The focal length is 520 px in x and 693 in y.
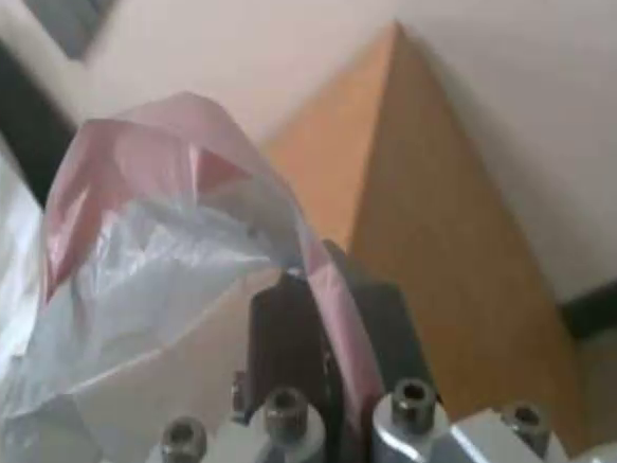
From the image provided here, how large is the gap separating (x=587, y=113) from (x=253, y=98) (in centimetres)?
40.4

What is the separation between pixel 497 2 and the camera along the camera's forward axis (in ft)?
1.895

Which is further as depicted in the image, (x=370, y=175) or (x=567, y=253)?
(x=567, y=253)

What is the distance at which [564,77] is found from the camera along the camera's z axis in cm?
60.0

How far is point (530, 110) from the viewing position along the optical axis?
24.66 inches

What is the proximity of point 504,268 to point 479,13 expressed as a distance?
8.55 inches

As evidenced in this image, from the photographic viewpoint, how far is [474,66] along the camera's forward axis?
2.022 ft

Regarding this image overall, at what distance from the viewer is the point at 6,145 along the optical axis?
0.729 m

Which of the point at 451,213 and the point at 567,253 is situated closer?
the point at 451,213

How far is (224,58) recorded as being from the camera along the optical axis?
681mm

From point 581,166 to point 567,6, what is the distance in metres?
0.154

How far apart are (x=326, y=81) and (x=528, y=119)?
9.61 inches

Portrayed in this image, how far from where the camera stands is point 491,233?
2.010ft

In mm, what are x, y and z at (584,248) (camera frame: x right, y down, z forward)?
(361, 18, 700)

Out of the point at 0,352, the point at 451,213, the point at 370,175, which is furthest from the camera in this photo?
the point at 0,352

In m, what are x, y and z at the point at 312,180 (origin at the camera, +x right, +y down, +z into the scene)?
(0.002, -0.036, 0.498)

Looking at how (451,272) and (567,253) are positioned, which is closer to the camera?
(451,272)

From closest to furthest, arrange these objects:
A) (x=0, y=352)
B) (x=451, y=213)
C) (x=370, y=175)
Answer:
(x=370, y=175), (x=451, y=213), (x=0, y=352)

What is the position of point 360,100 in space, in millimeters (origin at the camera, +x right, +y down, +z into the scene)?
(51, -99, 535)

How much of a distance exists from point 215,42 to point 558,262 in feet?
1.677

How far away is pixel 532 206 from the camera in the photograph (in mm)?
685

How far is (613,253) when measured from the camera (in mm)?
693

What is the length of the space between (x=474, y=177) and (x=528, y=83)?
98mm
